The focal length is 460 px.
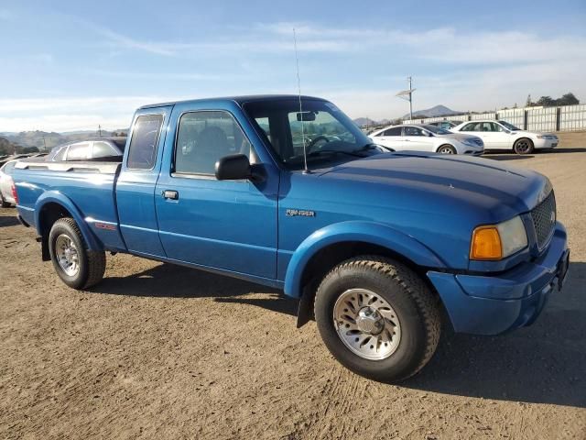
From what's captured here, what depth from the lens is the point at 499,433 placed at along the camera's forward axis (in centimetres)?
256

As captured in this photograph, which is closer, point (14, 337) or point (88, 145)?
point (14, 337)

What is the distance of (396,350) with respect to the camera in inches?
118

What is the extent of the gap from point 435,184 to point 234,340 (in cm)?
202

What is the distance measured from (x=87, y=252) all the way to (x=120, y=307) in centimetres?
76

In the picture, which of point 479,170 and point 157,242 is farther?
point 157,242

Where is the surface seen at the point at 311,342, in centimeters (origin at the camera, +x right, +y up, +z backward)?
(15, -98, -373)

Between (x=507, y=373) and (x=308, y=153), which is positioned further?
(x=308, y=153)

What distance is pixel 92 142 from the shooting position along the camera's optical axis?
366 inches

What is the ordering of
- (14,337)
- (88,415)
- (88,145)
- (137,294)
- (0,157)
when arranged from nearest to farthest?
1. (88,415)
2. (14,337)
3. (137,294)
4. (88,145)
5. (0,157)

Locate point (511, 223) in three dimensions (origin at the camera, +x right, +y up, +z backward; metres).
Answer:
(1.31, -0.02, -2.78)

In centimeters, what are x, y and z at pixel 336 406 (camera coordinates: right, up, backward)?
(27, -115, -287)

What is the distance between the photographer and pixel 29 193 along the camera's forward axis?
550 cm

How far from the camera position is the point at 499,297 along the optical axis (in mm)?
2633

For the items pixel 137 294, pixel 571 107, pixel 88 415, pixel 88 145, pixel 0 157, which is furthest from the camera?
pixel 571 107

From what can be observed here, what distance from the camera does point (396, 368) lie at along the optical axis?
2.98 meters

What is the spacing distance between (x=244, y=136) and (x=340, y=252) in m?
1.19

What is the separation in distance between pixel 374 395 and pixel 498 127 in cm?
1894

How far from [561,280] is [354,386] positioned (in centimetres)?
163

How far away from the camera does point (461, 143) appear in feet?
53.6

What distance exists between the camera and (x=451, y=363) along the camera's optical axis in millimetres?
3297

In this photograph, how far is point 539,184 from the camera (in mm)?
3371

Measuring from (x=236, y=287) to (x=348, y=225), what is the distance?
2362 mm
